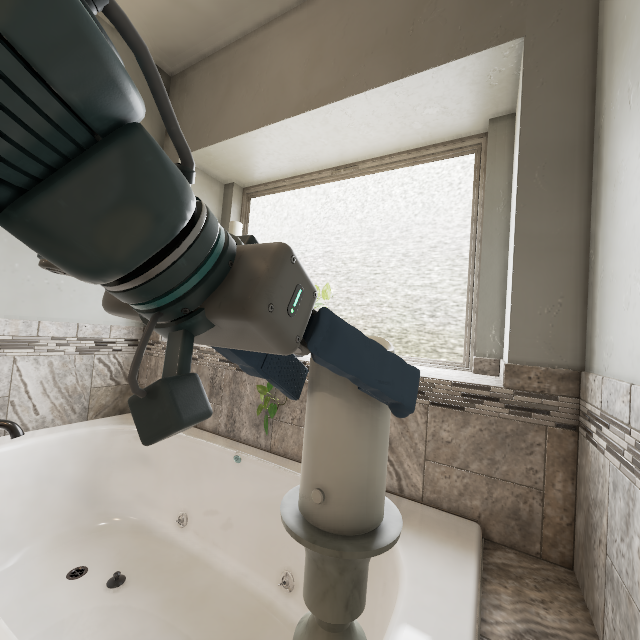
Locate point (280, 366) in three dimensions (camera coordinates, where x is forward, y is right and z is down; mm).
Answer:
(252, -33, 39)

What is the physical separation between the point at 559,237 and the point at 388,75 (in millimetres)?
938

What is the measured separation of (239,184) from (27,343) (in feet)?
5.179

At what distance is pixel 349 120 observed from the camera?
1474 mm

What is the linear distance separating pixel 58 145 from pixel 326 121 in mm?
1679

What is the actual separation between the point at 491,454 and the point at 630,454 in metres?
0.448

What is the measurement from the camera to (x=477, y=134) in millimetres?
1495

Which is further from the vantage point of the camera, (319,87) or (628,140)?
(319,87)

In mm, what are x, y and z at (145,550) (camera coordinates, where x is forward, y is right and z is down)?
(1307, -755, 998)

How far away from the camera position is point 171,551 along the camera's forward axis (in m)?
1.313

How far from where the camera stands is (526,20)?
3.327ft

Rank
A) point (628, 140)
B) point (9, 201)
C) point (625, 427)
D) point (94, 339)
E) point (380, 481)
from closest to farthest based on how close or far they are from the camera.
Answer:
point (9, 201), point (380, 481), point (625, 427), point (628, 140), point (94, 339)

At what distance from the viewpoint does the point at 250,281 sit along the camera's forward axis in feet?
0.463

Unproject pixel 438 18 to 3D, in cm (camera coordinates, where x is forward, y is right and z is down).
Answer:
(116.3, 45.6, -116.1)

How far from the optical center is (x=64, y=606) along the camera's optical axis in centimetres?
102.9

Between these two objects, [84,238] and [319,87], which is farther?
[319,87]

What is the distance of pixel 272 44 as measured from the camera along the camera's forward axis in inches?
62.56

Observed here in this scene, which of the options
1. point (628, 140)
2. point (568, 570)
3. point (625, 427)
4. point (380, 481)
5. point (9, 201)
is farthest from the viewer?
point (568, 570)

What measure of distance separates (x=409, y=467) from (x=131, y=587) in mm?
1122

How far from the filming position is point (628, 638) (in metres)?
0.517

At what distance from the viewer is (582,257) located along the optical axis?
2.927 feet

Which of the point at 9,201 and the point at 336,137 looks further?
the point at 336,137

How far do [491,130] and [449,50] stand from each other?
0.415m
